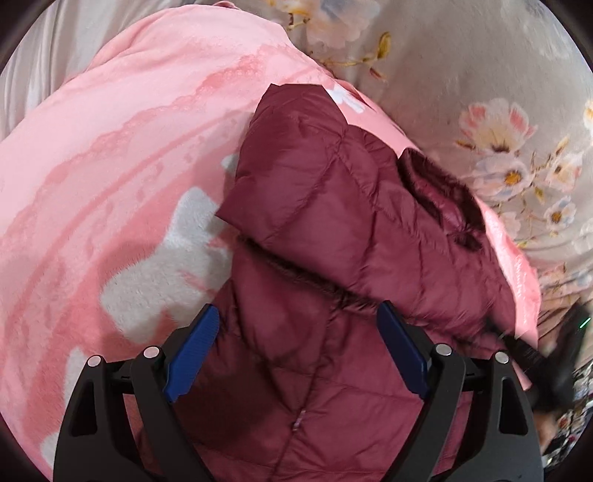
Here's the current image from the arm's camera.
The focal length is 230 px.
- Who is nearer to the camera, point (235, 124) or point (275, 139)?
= point (275, 139)
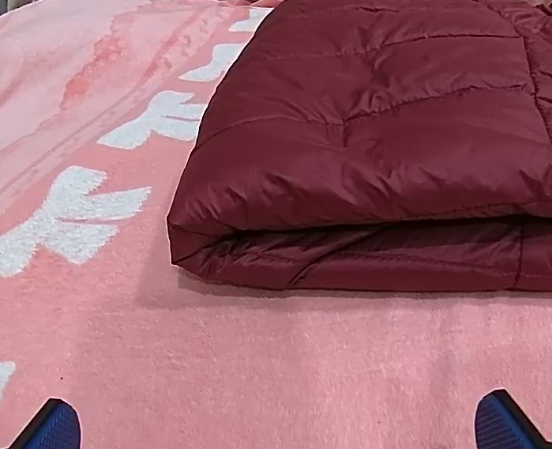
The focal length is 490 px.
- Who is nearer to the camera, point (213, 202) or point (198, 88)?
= point (213, 202)
